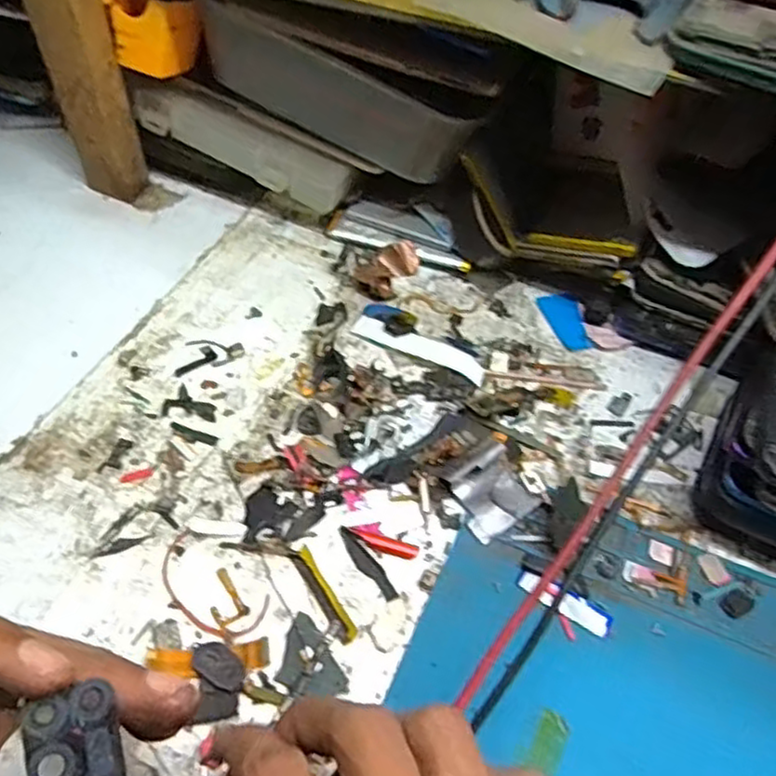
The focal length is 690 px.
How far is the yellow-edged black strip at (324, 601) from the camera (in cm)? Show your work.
Endpoints: (297, 548), (353, 641)
Actual span ~ 4.2 cm
Apparent span = sqrt((353 - 297)**2 + (641 - 548)**2) = 109 px
Depth = focal length * actual span / apparent span = 690 * 4.2 / 109 = 26.6 cm
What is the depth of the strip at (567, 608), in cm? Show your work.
Endpoints: (518, 577), (610, 629)
Actual span ~ 4.1 cm
Apparent span = sqrt((610 - 518)**2 + (629 - 577)**2) = 106 px
Depth = focal length * actual span / apparent span = 690 * 4.1 / 106 = 26.7 cm
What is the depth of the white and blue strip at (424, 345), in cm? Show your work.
Endpoints: (358, 317), (485, 370)
Actual span ~ 7.0 cm
Apparent span = sqrt((485 - 358)**2 + (370 - 317)**2) = 138 px
Depth = focal length * actual span / apparent span = 690 * 7.0 / 138 = 35.0 cm
